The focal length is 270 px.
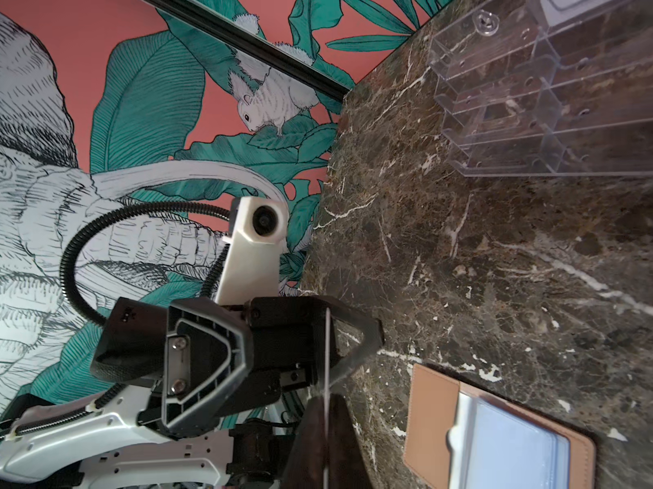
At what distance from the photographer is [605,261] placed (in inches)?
7.87

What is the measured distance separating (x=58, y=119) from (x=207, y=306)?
693mm

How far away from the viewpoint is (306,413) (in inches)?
3.15

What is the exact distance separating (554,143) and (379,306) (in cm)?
27.3

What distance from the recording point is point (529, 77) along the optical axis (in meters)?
0.227

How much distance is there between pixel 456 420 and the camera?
262mm

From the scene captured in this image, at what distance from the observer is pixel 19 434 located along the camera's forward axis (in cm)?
28.7

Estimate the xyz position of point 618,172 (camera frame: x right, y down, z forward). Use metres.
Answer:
(0.214, -0.049, 0.206)

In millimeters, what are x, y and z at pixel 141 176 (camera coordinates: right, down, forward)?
(-422, -143, 624)

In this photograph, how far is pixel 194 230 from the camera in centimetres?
68.0

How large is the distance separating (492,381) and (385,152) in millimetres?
376

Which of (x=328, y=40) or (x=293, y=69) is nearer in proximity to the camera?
(x=328, y=40)

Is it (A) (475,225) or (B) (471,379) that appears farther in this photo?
(A) (475,225)

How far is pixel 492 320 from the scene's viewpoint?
0.262 m

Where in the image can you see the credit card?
(327, 351)

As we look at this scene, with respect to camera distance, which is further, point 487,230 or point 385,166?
point 385,166

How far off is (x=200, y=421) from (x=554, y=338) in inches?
10.12

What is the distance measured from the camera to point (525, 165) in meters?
0.267
